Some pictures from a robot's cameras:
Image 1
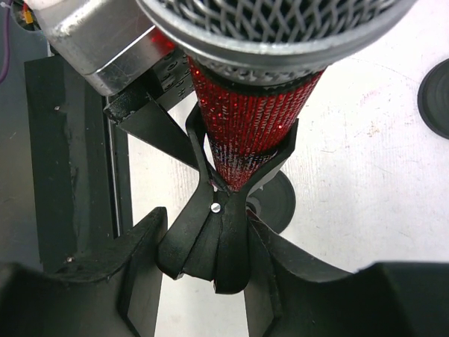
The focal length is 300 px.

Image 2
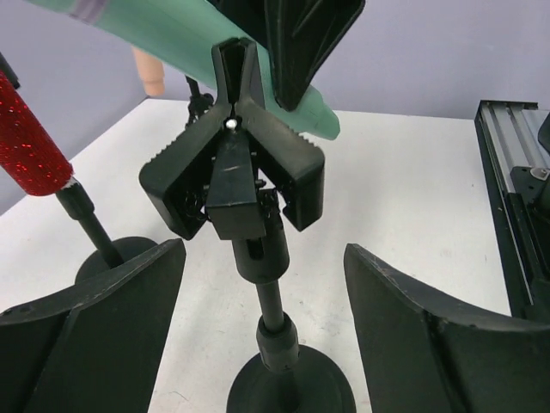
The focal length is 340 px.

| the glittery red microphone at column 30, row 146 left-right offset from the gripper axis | left 0.170 metres |
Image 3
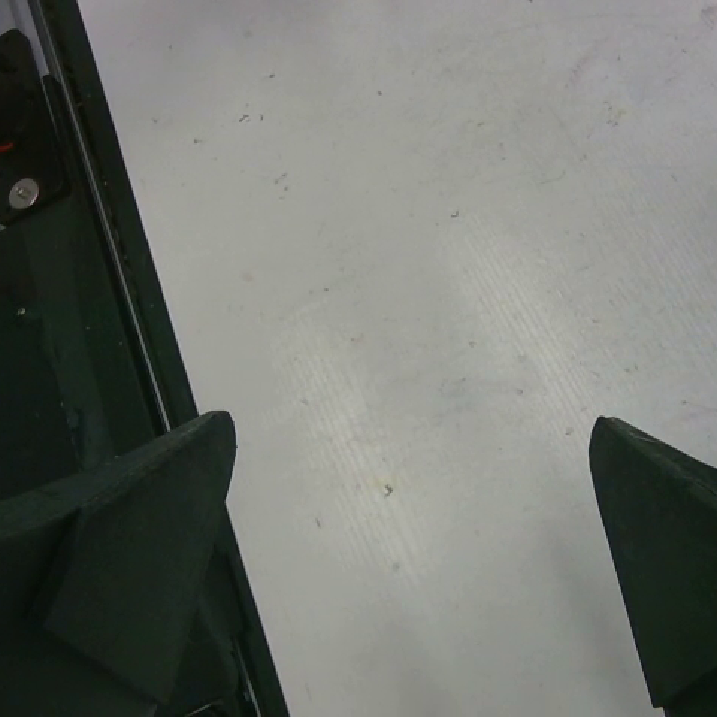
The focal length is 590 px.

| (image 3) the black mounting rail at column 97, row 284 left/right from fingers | left 0.252 metres |
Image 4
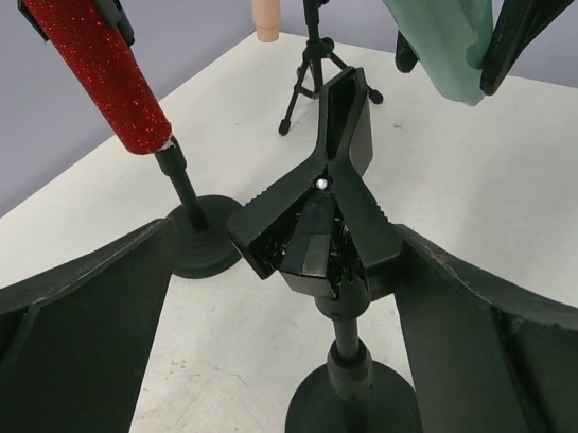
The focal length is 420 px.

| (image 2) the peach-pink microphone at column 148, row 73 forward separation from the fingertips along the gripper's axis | 0.310 metres |
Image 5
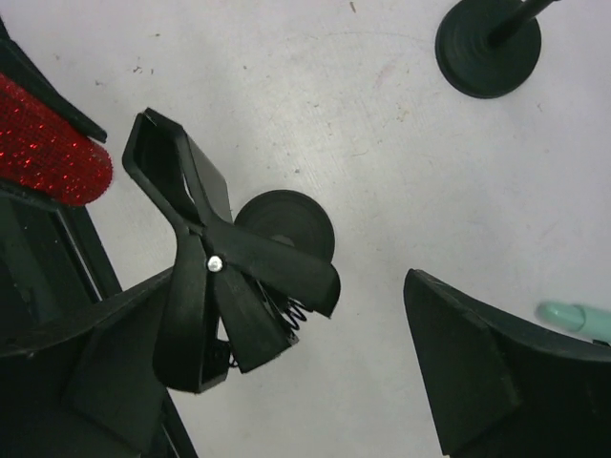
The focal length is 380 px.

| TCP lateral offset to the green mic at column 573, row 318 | right 0.283 metres |
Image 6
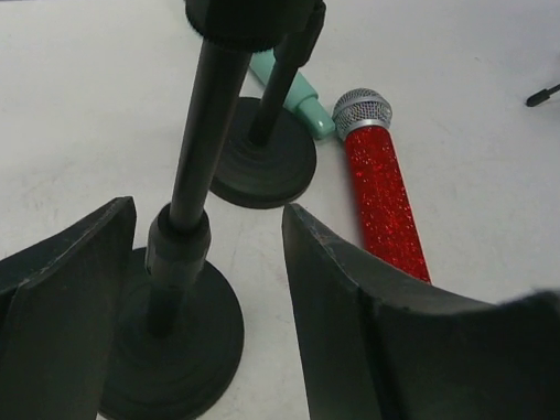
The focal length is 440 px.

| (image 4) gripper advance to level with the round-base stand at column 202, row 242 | 0.152 metres |
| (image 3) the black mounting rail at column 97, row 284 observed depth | 0.457 metres |
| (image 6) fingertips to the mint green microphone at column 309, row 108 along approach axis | 0.199 metres |
